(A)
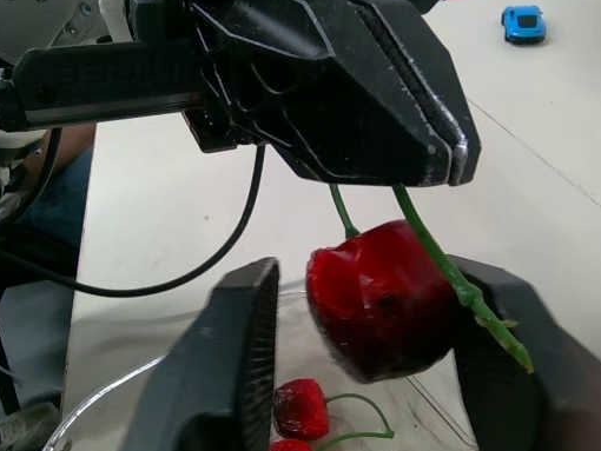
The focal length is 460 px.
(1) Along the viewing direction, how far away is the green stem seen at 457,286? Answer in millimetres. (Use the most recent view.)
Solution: 70
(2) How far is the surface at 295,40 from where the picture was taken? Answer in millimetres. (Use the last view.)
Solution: 73
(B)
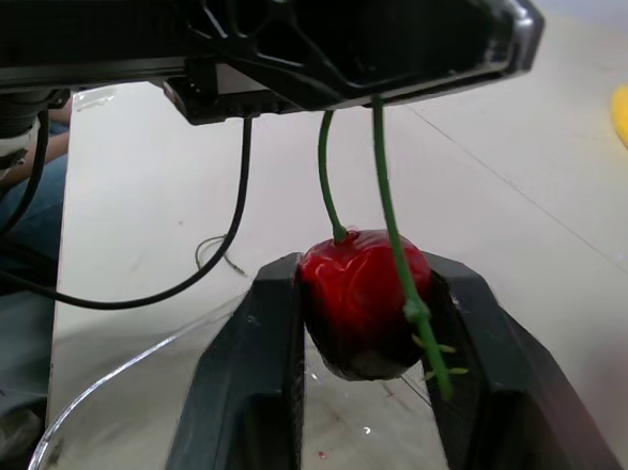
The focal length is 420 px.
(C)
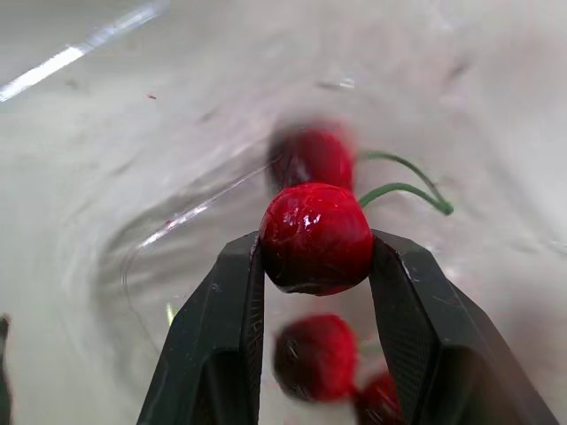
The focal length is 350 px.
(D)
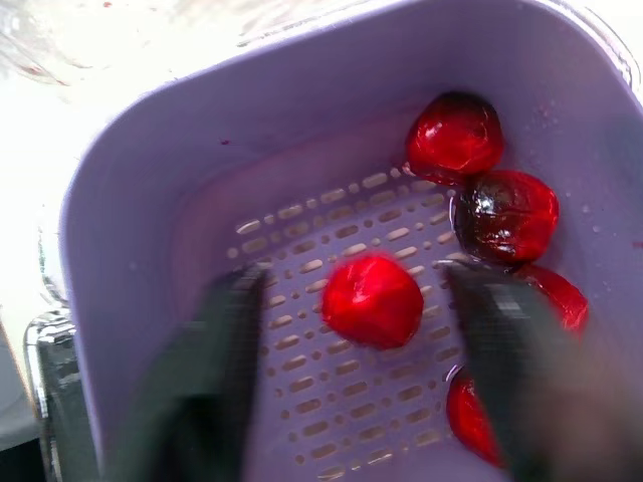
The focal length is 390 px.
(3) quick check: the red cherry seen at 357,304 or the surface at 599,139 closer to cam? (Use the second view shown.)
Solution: red cherry seen at 357,304
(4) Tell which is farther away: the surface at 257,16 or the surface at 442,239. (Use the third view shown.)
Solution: surface at 257,16
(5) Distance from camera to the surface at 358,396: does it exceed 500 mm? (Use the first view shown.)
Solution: no
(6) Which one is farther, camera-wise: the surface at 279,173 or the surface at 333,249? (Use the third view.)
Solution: surface at 279,173
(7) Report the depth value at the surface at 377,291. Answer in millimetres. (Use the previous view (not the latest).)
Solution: 87
